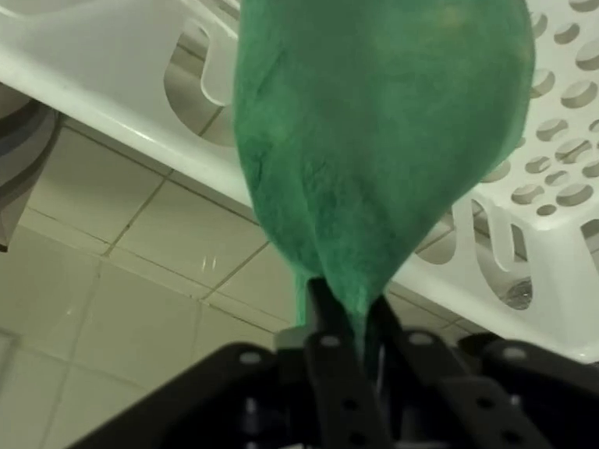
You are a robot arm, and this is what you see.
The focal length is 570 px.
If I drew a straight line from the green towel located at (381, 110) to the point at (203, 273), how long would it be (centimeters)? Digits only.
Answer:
41.9
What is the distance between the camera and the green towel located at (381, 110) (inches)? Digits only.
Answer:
5.8
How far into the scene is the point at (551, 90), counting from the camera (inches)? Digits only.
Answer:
14.8
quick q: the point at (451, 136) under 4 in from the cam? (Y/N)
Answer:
N
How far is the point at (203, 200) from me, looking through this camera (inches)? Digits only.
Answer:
18.5
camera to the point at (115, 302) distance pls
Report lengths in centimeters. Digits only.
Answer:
51.5
